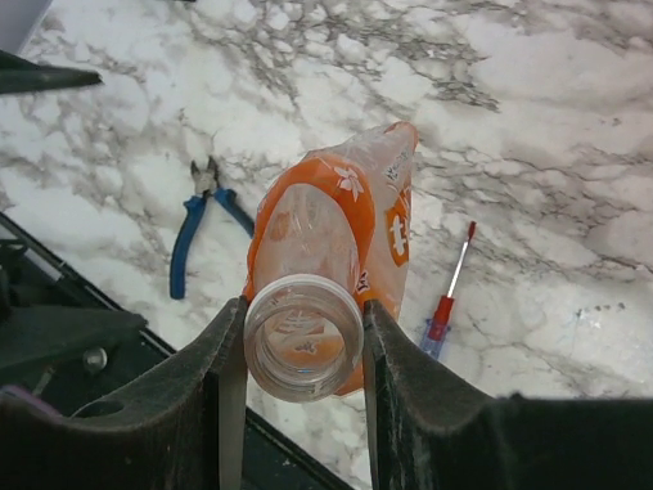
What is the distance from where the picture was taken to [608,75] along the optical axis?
0.458 meters

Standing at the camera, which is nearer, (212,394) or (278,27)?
(212,394)

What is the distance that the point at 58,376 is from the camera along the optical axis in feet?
1.851

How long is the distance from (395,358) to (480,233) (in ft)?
1.305

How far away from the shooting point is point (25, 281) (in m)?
0.584

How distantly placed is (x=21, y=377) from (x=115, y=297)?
0.391m

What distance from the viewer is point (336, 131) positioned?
518 millimetres

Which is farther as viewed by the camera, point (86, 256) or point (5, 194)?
point (5, 194)

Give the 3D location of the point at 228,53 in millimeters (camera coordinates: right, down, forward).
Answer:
(-110, -214, 561)

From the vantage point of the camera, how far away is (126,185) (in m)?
0.574

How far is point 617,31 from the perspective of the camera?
1.513 ft

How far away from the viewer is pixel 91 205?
583 mm

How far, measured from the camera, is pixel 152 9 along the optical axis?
59.4 centimetres

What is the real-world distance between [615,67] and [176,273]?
0.473 m

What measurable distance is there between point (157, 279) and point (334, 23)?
1.098ft

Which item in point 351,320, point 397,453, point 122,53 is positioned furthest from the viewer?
point 122,53

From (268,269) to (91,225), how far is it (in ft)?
1.673

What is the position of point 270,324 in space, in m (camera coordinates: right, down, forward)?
(-0.014, 0.021, 0.131)

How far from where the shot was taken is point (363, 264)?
15.2 centimetres

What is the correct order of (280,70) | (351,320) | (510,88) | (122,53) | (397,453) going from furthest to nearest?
(122,53) → (280,70) → (510,88) → (351,320) → (397,453)

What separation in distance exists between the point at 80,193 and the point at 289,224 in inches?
20.92

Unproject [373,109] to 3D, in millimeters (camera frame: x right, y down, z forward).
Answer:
(48, -137, 511)

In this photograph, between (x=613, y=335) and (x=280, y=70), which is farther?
(x=280, y=70)
